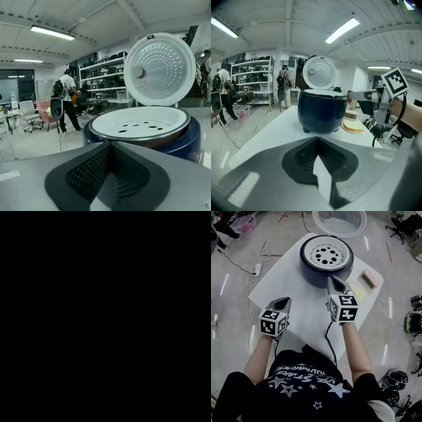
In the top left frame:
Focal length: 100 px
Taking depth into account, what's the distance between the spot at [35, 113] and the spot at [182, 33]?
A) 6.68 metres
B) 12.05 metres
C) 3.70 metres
A)
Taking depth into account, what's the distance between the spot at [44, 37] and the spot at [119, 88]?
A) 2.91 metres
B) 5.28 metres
A)
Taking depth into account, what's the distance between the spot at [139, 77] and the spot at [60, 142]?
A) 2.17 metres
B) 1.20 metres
A)
